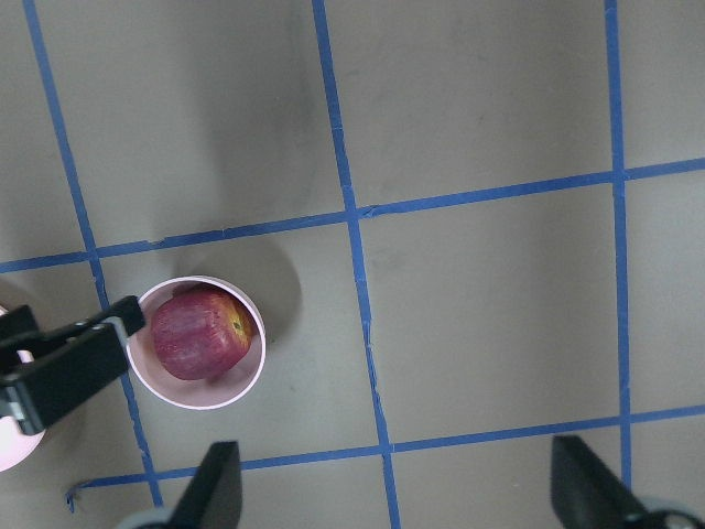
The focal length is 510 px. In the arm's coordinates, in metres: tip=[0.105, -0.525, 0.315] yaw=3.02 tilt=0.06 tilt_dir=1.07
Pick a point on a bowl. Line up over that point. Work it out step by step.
Bowl: pixel (209, 393)
Where the gripper would land: (378, 272)
Gap right in the image ≈ -0.156 m
Gap up in the image ≈ -0.103 m
Image right, in the arm's axes = (cos(yaw), sin(yaw)) = (cos(3.02), sin(3.02)) = (-0.993, 0.121)
Image up, in the arm's axes = (-sin(yaw), cos(yaw)) = (-0.121, -0.993)
Move = gap right · image right + gap up · image up = -0.156 · (-0.993, 0.121) + (-0.103) · (-0.121, -0.993) = (0.167, 0.083) m
Goal = tip + move = (0.105, -0.525) + (0.167, 0.083) = (0.272, -0.442) m
Distance to move = √(0.167² + 0.083²) = 0.186 m
Lined up before moving (within 0.02 m)? 0.186 ≥ 0.02, so no
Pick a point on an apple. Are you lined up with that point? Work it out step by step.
Apple: pixel (202, 330)
Where the gripper would land: (378, 272)
Gap right in the image ≈ -0.147 m
Gap up in the image ≈ -0.034 m
Image right, in the arm's axes = (cos(yaw), sin(yaw)) = (cos(3.02), sin(3.02)) = (-0.993, 0.121)
Image up, in the arm's axes = (-sin(yaw), cos(yaw)) = (-0.121, -0.993)
Move = gap right · image right + gap up · image up = -0.147 · (-0.993, 0.121) + (-0.034) · (-0.121, -0.993) = (0.150, 0.016) m
Goal = tip + move = (0.105, -0.525) + (0.150, 0.016) = (0.255, -0.509) m
Distance to move = √(0.150² + 0.016²) = 0.151 m
Lined up (within 0.02 m)? 0.151 ≥ 0.02, so no
